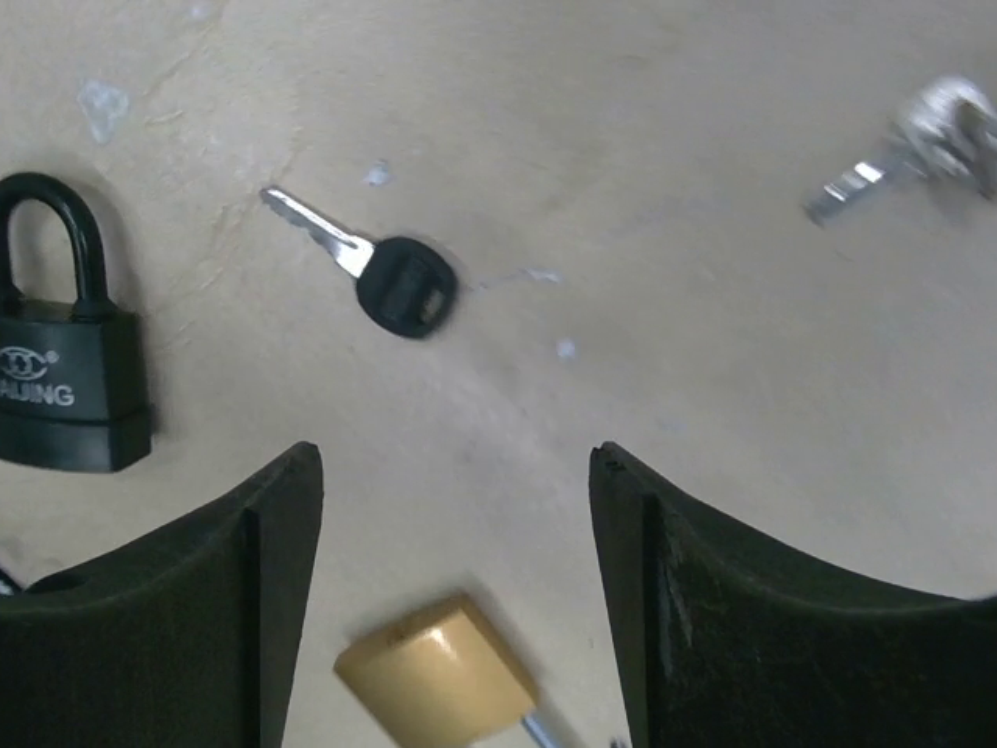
Suppose each object is pasted where the other one was. Is the black KAIJING padlock now to the right or left of the blade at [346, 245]? Right
If pixels are streamed from the bottom row upward, does the small key at [407, 281] arrive before the black KAIJING padlock? No
Numbering the items starting from the image's left edge, which gets number 1, the black KAIJING padlock or the blade? The black KAIJING padlock
